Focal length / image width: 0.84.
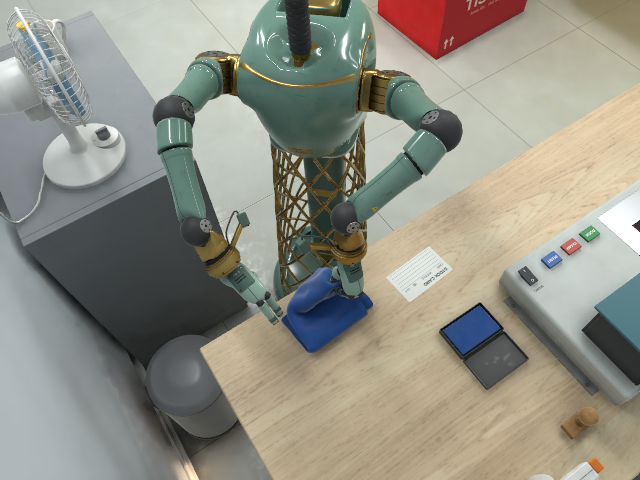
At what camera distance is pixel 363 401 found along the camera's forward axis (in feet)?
3.397

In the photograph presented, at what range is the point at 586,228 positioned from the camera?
1138mm

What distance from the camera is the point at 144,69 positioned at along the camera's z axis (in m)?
2.888

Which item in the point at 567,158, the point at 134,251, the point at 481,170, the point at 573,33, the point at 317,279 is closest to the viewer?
the point at 317,279

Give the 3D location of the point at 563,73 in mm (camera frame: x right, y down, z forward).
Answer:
(1237, -846, 2736)

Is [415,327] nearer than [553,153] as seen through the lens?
Yes

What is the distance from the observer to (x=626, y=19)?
9.611 ft

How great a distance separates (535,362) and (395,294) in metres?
0.305

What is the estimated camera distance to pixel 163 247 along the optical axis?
5.093ft

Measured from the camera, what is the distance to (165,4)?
10.416 ft

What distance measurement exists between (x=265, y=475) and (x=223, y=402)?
1.106ft

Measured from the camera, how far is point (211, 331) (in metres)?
2.089

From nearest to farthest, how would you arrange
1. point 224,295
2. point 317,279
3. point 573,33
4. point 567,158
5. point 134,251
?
1. point 317,279
2. point 567,158
3. point 134,251
4. point 224,295
5. point 573,33

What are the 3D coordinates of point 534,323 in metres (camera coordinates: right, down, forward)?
(0.438, 0.170, 1.099)

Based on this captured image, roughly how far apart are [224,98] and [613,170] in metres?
1.960

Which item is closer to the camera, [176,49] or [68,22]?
[68,22]

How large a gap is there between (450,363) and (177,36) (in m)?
2.617

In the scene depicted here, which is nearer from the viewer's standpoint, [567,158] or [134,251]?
[567,158]

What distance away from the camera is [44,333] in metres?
1.110

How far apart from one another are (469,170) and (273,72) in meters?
1.595

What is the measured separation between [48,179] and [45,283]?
10.32 inches

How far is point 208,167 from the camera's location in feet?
8.254

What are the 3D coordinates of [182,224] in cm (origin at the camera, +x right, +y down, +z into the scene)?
(-23.1, -2.6, 90.6)
